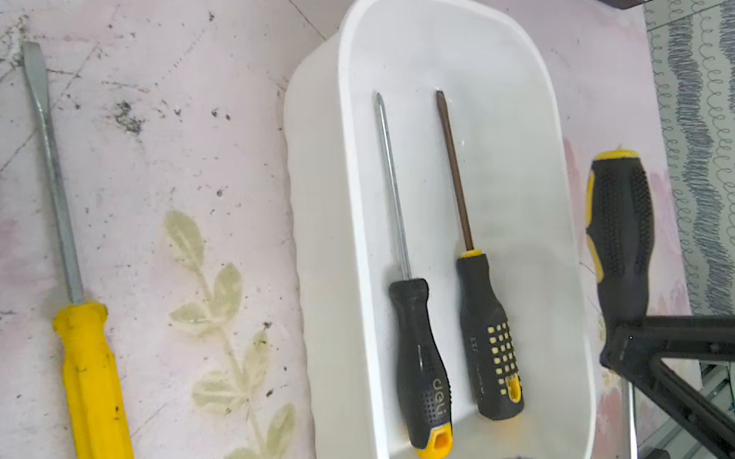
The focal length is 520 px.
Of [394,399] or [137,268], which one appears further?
[394,399]

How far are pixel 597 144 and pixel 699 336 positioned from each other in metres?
0.318

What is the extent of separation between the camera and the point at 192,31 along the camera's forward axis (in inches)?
9.20

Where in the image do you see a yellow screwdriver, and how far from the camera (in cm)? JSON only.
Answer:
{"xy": [93, 388], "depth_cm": 18.4}

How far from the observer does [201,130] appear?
0.233m

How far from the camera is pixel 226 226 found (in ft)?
0.781

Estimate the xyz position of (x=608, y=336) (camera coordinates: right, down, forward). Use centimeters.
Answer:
(9.9, 4.0, 22.0)

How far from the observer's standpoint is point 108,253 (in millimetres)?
205

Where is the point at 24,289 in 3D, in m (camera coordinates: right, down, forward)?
(-0.123, 0.020, 0.187)

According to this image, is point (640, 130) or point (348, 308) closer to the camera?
point (348, 308)

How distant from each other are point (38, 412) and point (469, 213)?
25.1 centimetres

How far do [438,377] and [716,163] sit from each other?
538mm

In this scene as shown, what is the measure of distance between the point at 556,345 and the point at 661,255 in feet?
1.019

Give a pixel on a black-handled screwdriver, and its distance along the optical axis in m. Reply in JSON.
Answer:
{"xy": [417, 357], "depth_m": 0.281}

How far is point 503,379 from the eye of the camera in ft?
1.031

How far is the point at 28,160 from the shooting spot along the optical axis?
189mm

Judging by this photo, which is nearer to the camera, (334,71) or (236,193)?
(334,71)

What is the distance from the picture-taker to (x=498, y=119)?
1.087 ft

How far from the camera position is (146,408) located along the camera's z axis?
0.212 metres
